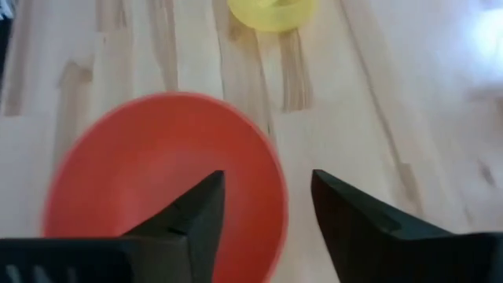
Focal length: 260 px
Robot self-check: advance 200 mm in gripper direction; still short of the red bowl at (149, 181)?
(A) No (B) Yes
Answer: (A) No
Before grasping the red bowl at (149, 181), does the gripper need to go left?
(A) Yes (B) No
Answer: (A) Yes
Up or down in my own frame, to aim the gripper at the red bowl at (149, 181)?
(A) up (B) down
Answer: (B) down
